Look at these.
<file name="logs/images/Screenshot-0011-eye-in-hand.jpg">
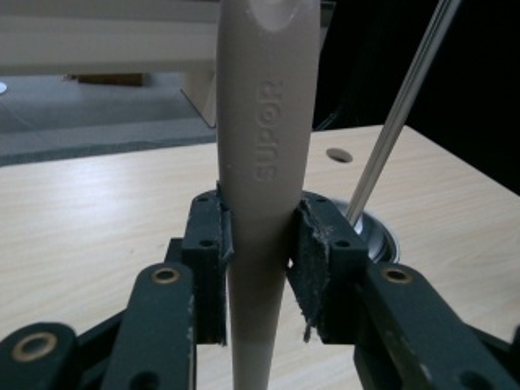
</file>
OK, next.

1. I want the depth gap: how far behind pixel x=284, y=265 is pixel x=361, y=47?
49.5in
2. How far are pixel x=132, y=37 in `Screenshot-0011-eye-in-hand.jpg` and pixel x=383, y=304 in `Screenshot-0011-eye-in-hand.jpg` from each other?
65.5in
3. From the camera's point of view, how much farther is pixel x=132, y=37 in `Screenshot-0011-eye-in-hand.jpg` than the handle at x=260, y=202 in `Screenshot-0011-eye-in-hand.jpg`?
54.1in
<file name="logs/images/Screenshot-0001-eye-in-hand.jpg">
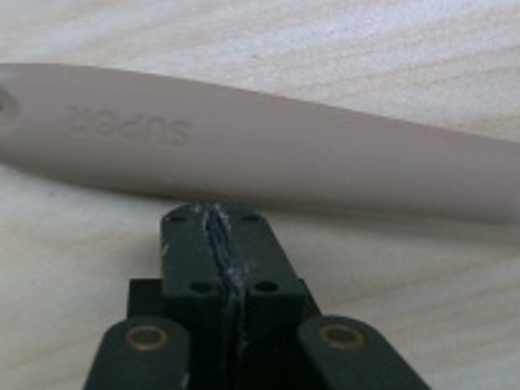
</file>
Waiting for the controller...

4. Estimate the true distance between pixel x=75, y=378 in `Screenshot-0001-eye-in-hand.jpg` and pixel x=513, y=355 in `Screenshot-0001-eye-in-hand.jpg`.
3.8in
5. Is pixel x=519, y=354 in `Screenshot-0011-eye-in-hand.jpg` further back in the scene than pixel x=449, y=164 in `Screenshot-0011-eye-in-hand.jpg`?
no
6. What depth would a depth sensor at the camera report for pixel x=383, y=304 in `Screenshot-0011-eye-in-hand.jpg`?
2.6in
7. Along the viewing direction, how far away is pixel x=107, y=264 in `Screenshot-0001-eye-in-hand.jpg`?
4.8in
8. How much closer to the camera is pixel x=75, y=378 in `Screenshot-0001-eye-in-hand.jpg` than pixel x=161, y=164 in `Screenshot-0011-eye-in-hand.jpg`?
15.9in
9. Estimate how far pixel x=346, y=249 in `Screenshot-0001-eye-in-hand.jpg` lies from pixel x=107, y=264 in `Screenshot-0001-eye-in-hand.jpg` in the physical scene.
2.1in
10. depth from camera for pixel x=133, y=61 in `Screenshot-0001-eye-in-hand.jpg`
4.8in
